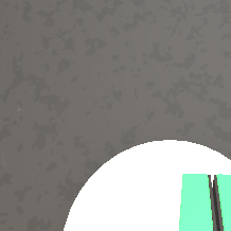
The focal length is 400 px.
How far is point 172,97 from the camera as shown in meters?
0.182

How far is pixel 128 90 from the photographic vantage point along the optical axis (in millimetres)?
188

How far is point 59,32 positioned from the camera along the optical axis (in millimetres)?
204

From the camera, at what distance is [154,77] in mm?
187

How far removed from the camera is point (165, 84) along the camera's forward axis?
18.5 cm
